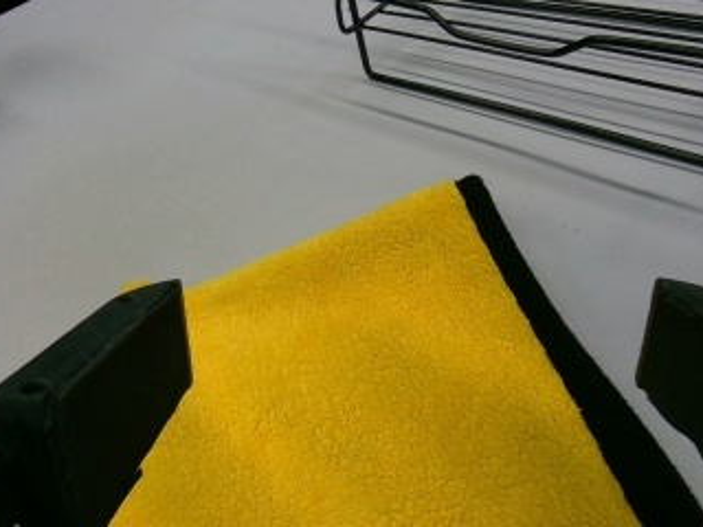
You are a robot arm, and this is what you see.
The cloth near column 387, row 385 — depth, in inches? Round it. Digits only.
7
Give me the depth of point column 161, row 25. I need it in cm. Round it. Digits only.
41
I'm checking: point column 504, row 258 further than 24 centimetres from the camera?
No
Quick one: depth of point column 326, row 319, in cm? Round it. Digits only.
19
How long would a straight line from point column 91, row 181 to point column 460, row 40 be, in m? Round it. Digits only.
0.24
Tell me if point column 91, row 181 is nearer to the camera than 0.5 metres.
Yes
